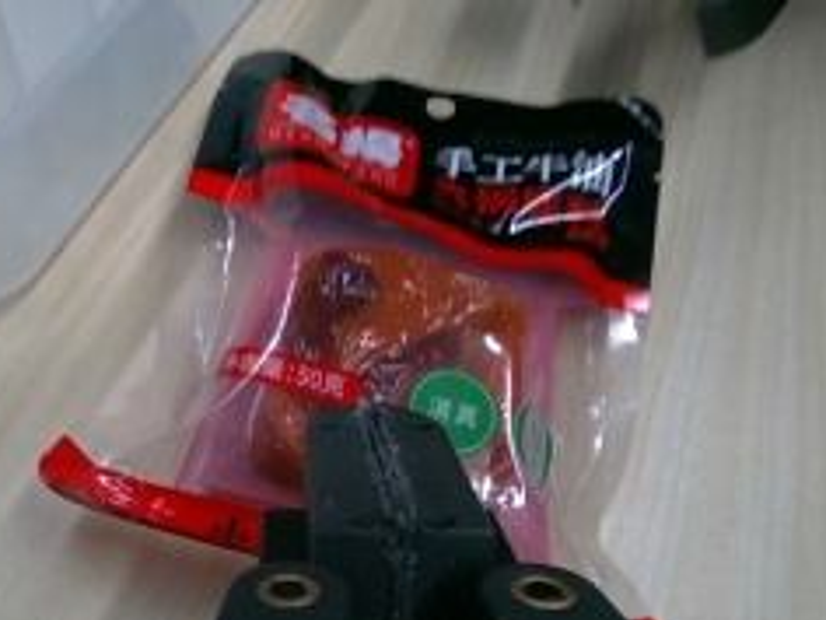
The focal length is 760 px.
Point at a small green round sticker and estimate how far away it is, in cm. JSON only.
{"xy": [453, 397], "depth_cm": 14.7}
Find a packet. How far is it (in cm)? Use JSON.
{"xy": [432, 271], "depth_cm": 16.6}
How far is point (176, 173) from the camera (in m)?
0.201
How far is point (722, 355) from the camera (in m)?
0.189
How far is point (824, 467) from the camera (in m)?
0.175
